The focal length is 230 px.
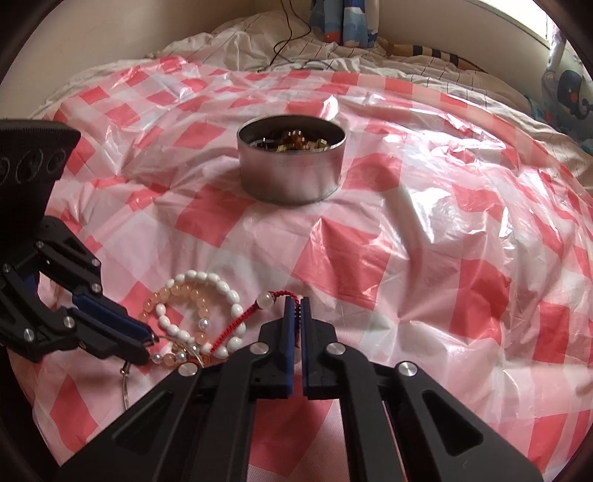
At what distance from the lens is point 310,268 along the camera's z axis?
0.465ft

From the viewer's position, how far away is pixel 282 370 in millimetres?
70

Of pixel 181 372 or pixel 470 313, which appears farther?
pixel 470 313

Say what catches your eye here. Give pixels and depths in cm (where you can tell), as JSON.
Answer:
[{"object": "round metal tin", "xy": [291, 167], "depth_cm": 16.2}, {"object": "peach bead bracelet", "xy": [163, 293]}, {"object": "dark cable", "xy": [283, 43]}, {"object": "checked plastic sheet", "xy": [445, 260], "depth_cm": 13.1}, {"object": "red cord bracelet", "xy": [232, 327]}, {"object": "white bead bracelet", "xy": [208, 276]}]

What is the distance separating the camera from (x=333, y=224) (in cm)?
15.9

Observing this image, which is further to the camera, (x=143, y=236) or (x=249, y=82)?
(x=249, y=82)

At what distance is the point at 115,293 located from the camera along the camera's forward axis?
0.456 ft

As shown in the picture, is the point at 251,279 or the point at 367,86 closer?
the point at 251,279

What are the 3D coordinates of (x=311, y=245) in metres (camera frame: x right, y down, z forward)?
(0.009, -0.002, 0.149)

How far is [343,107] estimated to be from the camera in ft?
0.916

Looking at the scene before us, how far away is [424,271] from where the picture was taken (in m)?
0.134

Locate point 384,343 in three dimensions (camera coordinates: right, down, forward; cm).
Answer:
(5.0, 5.4, 11.6)

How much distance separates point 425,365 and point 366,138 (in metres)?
0.241

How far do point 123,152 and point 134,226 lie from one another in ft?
0.660

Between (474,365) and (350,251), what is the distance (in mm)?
112

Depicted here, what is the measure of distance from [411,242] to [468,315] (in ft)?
0.215

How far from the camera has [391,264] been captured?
143mm

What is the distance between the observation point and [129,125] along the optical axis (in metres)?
0.269
